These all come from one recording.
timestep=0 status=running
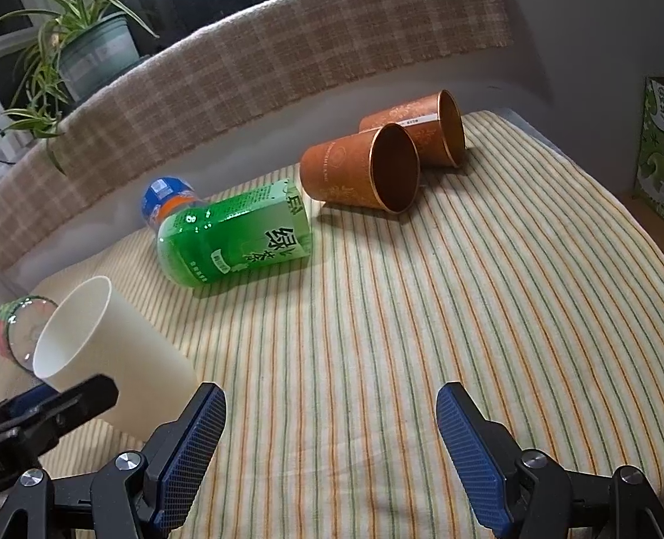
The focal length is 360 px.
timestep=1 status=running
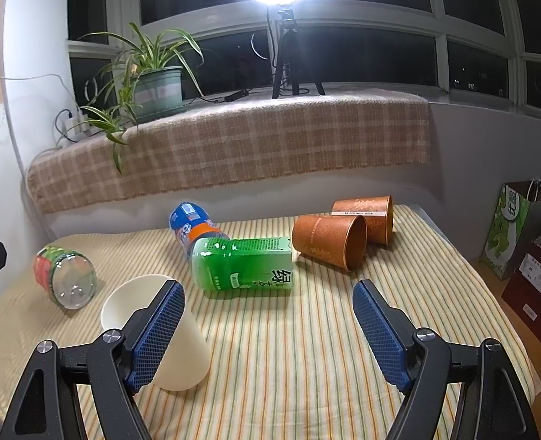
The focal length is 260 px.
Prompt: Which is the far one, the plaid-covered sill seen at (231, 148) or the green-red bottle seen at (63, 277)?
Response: the plaid-covered sill

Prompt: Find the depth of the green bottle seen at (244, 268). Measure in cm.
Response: 28.3 cm

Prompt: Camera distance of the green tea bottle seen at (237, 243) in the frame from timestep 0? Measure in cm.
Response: 26.2 cm

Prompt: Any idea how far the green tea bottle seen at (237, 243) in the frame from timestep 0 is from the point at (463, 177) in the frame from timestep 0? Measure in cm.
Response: 19.9 cm

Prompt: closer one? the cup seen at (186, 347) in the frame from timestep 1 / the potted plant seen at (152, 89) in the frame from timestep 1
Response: the cup

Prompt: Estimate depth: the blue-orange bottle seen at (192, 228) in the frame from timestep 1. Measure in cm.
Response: 33.7 cm

